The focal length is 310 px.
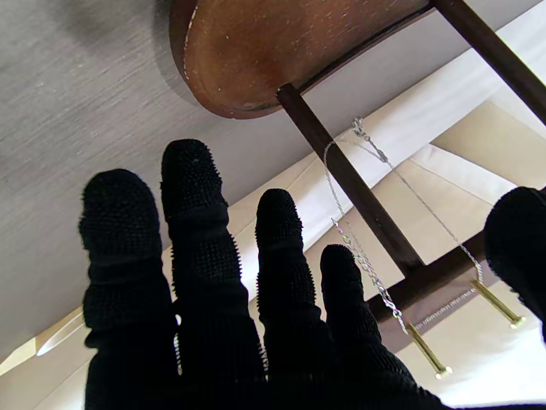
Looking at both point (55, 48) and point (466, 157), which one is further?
point (466, 157)

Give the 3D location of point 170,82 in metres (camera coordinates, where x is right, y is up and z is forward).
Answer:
(-0.051, 0.062, 0.156)

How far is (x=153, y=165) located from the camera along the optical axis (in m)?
0.21

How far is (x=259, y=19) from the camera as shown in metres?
0.14

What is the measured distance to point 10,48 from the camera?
103 millimetres

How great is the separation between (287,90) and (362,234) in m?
0.24

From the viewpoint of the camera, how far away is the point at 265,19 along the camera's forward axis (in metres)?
0.14

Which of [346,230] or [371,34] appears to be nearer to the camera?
[371,34]

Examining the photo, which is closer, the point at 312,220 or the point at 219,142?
the point at 219,142

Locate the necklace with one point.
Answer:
(362, 251)

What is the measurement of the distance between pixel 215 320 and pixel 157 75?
0.12 metres

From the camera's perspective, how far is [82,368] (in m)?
0.36

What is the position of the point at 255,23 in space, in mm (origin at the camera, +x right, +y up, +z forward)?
(-8, 83, 141)

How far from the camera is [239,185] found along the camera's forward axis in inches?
13.95

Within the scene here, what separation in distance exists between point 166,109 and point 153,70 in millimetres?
29

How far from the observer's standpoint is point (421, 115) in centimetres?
37.3

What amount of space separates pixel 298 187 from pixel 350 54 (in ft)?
0.67

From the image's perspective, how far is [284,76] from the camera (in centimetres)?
19.2
